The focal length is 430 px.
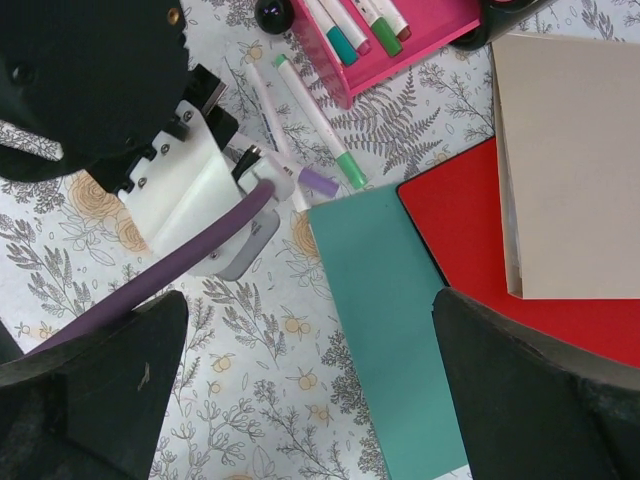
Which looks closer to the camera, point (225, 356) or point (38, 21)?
point (38, 21)

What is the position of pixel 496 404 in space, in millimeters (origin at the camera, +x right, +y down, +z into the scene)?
(40, 38, 99)

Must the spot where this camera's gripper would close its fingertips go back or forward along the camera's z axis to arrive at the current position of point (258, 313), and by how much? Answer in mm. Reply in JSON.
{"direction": "forward", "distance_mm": 191}

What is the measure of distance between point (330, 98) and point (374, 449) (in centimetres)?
29.1

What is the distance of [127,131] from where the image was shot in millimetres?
130

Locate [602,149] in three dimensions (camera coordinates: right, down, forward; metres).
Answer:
(0.243, -0.078, 0.374)

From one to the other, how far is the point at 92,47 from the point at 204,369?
0.269 metres

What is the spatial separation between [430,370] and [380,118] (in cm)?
21.3

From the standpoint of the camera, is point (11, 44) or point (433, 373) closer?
point (11, 44)

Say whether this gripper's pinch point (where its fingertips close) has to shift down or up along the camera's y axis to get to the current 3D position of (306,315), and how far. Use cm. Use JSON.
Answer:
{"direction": "down", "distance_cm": 4.1}

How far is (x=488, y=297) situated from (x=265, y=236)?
0.227 meters

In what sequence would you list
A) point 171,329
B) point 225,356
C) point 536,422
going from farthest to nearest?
point 225,356 → point 171,329 → point 536,422

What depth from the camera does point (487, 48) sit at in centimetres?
38.6

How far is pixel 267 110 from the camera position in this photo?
13.33 inches

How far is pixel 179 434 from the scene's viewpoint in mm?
326

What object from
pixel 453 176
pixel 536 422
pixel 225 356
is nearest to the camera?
pixel 536 422

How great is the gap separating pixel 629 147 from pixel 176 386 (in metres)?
0.431

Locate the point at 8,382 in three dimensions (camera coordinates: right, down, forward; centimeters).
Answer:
(-5.0, 2.3, 6.8)

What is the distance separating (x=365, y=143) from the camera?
0.362 m

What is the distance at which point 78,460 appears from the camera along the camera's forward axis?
8.0cm

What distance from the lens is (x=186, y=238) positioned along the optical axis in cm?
18.8

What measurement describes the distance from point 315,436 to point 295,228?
168 millimetres

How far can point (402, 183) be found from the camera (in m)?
0.359

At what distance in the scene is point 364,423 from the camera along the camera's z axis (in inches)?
13.87

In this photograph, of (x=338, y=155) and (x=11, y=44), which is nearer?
(x=11, y=44)

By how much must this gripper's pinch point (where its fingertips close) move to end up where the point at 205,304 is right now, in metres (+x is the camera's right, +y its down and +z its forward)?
(-0.085, 0.030, 0.184)

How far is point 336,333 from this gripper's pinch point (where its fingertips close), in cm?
21.0
